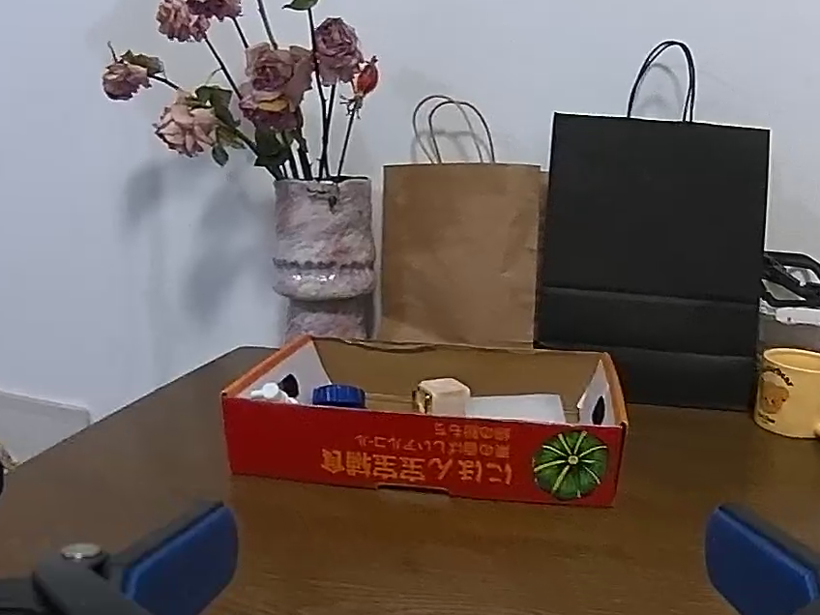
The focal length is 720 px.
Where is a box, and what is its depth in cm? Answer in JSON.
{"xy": [377, 445], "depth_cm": 55.8}
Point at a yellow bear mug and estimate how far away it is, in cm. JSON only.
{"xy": [802, 384], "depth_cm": 69.7}
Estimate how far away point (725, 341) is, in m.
0.78
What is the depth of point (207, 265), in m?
1.02
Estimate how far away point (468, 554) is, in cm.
47.9
